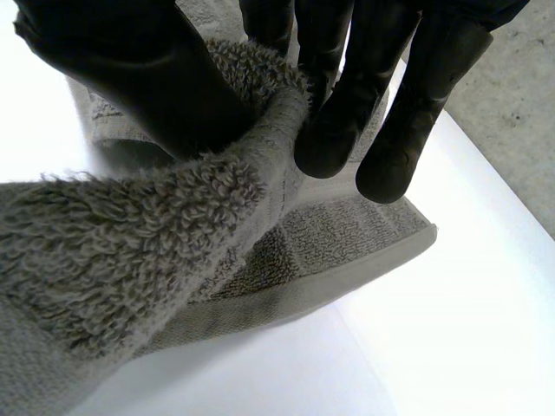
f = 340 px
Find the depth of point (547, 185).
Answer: Approx. 22 inches
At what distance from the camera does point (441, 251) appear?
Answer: Approx. 15 inches
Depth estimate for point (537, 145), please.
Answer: Approx. 22 inches
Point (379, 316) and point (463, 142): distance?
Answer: Approx. 18 inches
